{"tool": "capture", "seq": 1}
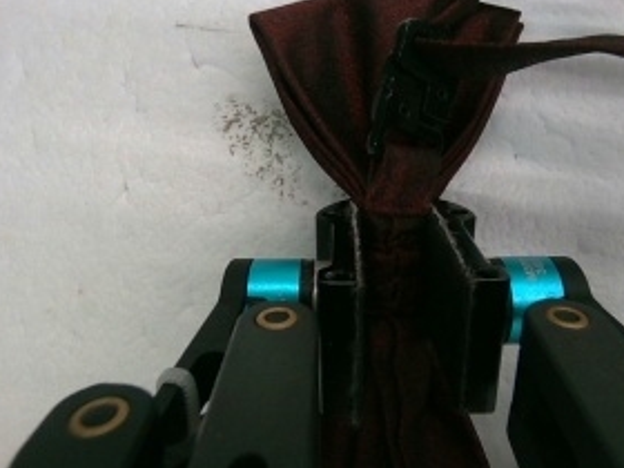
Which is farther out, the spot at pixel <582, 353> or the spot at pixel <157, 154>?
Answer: The spot at pixel <157, 154>
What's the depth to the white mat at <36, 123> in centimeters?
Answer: Approx. 12.9 centimeters
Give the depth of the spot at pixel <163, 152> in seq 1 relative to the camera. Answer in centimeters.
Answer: Approx. 12.3 centimeters
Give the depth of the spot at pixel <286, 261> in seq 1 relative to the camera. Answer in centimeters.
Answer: Approx. 8.7 centimeters
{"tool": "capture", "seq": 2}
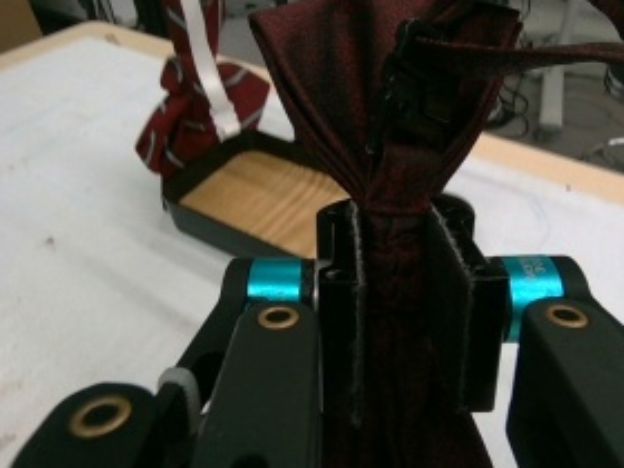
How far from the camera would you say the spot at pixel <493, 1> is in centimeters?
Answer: Approx. 8.9 centimeters
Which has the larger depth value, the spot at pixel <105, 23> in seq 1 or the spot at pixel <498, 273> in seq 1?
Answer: The spot at pixel <105, 23> in seq 1
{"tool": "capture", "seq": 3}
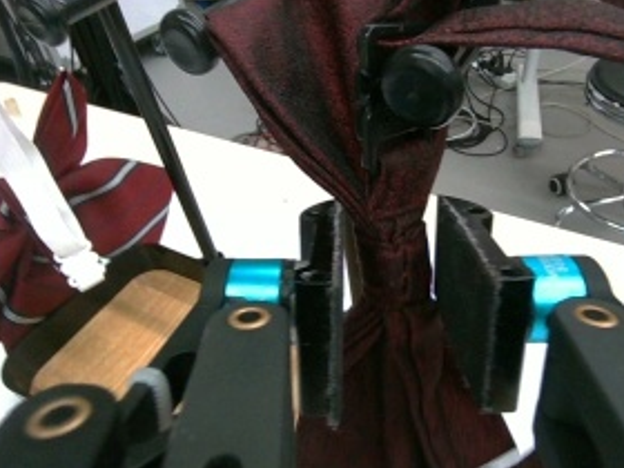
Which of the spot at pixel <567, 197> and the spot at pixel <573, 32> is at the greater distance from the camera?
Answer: The spot at pixel <567, 197>
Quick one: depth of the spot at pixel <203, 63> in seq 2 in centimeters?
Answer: Approx. 30.0 centimeters
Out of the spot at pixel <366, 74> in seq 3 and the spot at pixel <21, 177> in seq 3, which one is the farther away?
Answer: The spot at pixel <21, 177> in seq 3
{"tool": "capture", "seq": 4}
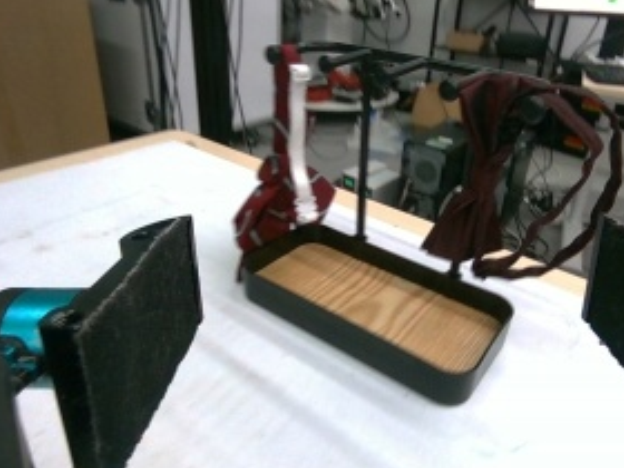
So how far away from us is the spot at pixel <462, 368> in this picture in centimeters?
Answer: Approx. 31.9 centimeters
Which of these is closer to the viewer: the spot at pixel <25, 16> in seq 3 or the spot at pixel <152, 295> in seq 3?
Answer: The spot at pixel <25, 16> in seq 3
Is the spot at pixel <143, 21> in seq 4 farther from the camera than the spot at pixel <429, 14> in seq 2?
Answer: Yep
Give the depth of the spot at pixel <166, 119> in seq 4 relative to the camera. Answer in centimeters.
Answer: Approx. 139.4 centimeters
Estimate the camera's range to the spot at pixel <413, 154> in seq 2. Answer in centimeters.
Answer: Approx. 9.1 centimeters
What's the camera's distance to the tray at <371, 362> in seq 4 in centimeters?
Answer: Approx. 33.0 centimeters
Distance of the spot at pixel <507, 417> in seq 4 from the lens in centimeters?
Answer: Approx. 29.6 centimeters
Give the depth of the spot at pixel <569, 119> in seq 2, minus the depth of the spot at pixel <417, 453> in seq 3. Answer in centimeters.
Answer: 149.8 centimeters
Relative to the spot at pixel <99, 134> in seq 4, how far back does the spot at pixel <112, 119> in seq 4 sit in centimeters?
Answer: Approx. 37.2 centimeters
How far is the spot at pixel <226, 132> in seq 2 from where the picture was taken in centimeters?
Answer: Approx. 31.4 centimeters
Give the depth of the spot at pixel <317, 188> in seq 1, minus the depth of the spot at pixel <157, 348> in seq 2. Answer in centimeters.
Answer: -16.9 centimeters
